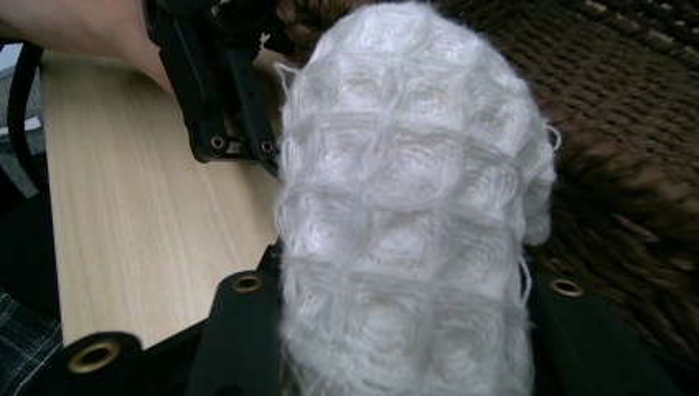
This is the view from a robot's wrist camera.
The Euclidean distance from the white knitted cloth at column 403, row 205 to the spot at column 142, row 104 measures 0.23m.
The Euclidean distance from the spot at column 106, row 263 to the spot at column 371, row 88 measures 0.18m.
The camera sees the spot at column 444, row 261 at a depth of 0.06m.
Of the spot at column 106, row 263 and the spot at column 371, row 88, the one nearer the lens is the spot at column 371, row 88.
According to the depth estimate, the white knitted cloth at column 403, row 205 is 0.06m from the camera.
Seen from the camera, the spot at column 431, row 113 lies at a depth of 0.07m.
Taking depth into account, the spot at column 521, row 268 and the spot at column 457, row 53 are 0.04m apart.
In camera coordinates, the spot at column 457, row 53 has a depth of 0.07m.
